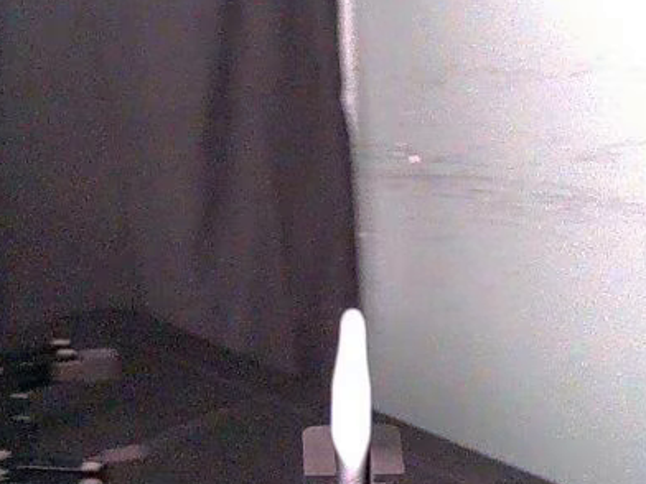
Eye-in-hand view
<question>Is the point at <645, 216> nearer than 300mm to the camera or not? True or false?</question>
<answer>False</answer>
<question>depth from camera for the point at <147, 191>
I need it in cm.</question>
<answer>Around 82.7cm</answer>
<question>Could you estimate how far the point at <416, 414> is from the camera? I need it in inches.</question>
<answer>Around 36.3in</answer>
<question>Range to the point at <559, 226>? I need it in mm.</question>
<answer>Around 729mm</answer>
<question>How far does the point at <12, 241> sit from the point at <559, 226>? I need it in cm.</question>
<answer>Around 63.2cm</answer>
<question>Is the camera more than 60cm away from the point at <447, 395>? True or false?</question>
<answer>True</answer>
